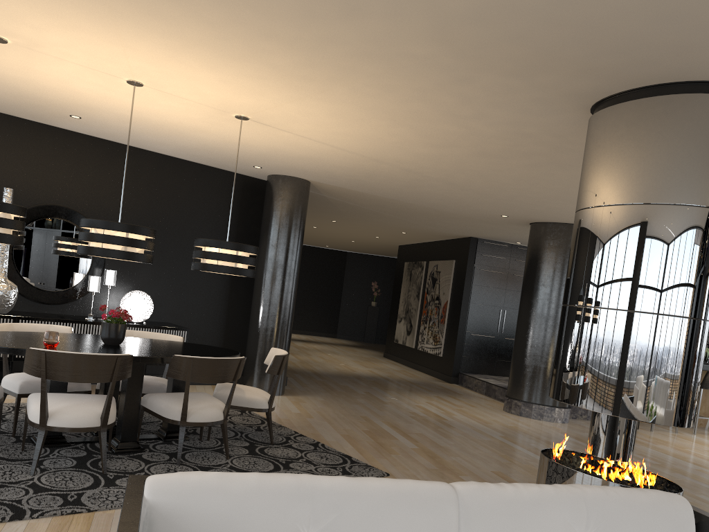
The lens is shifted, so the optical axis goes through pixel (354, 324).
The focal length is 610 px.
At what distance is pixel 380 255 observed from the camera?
19.1 m

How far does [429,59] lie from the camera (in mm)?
3427

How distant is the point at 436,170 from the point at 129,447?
387 cm

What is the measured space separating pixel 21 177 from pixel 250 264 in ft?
9.86

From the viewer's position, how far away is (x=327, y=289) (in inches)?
747

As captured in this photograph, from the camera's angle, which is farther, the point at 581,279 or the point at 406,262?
the point at 406,262

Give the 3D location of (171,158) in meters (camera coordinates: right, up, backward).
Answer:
(-2.17, 1.96, -7.23)

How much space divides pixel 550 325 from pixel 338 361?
16.9ft

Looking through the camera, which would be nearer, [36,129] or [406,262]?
[36,129]

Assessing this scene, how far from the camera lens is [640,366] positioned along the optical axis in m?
3.34

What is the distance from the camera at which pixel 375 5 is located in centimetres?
287

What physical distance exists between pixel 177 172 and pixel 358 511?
631 centimetres

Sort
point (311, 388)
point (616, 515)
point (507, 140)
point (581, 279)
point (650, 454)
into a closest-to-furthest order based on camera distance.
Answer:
point (616, 515) → point (581, 279) → point (507, 140) → point (650, 454) → point (311, 388)

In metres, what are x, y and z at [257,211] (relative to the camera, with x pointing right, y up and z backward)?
(-1.28, 1.48, -8.02)

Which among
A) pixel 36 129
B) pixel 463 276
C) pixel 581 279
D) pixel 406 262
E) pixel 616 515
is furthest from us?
pixel 406 262

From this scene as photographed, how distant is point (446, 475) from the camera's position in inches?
199

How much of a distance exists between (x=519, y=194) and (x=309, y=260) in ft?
40.4

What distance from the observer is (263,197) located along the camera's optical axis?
805 centimetres

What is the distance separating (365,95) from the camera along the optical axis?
13.7 feet

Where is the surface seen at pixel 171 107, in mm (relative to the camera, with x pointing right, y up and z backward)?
(-1526, 1812, -5093)

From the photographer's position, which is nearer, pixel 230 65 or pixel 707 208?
pixel 707 208

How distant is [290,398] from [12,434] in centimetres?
355

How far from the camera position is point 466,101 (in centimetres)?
403
